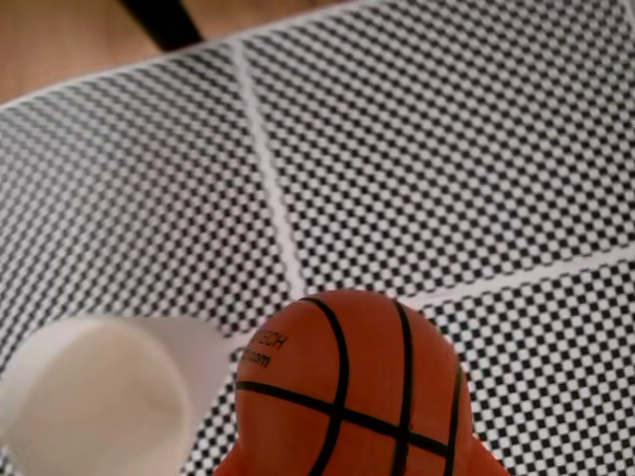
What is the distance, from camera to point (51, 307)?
25.2 cm

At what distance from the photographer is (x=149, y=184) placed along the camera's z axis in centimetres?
24.7

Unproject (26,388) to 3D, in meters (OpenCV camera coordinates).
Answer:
(-0.136, 0.068, 0.160)

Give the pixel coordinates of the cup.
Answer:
(95, 401)

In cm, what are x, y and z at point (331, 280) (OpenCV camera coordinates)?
(1.1, 2.6, 24.2)

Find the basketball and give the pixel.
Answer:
(346, 382)

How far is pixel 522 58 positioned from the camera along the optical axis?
0.230 m

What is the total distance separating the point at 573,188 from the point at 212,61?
0.260m

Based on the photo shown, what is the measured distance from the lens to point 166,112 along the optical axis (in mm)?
245

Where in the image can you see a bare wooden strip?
(69, 41)

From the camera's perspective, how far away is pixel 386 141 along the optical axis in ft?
0.773

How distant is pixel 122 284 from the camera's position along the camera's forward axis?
9.79 inches

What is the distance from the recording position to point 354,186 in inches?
9.37

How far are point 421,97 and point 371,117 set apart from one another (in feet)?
0.117

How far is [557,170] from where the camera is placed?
0.757ft

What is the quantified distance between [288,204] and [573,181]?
0.193 m

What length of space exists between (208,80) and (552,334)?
290mm
